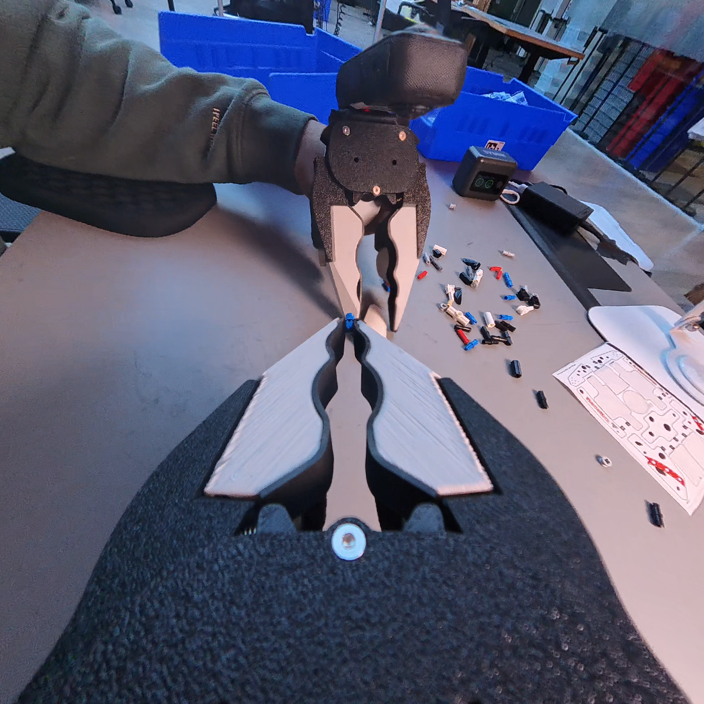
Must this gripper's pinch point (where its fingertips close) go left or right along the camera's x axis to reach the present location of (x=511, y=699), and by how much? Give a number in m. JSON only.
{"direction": "right", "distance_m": 0.020}

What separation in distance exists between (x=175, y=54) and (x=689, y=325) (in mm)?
735

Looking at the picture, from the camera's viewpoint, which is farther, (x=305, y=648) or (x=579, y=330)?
(x=579, y=330)

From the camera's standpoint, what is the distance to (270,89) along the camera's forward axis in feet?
1.061

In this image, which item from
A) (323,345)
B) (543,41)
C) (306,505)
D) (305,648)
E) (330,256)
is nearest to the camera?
(305,648)

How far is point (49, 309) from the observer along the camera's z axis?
216 mm

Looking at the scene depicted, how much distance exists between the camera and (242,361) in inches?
8.83

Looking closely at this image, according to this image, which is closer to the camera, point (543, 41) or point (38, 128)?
point (38, 128)

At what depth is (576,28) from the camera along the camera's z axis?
4113 millimetres

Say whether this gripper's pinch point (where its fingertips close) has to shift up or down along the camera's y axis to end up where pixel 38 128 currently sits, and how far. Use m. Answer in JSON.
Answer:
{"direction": "up", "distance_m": 0.173}

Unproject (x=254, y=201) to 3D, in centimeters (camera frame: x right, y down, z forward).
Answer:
(-11.6, -17.9, 35.1)

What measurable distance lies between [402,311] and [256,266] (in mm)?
148

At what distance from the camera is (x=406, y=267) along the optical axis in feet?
0.822

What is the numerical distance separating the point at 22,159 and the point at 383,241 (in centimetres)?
34.7

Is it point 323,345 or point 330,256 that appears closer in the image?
point 323,345

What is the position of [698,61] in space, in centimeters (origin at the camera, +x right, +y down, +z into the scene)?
(356.7, -298.9, 304.2)

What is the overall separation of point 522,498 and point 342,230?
8.40 inches

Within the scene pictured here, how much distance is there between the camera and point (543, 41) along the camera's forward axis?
2.334m

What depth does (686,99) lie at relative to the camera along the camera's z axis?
10.432 feet

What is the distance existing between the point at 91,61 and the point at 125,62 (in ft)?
0.079

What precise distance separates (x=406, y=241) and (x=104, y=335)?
24.0 cm

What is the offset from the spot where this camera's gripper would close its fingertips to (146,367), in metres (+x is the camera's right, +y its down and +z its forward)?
(-0.144, 0.026, 0.053)

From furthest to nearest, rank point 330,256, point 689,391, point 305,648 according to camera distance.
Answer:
point 689,391 → point 330,256 → point 305,648

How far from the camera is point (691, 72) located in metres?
3.128

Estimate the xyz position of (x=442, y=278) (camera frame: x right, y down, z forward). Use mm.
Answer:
(104, -85, 339)

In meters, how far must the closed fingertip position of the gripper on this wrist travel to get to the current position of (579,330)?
0.314

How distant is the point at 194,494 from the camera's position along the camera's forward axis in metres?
0.063
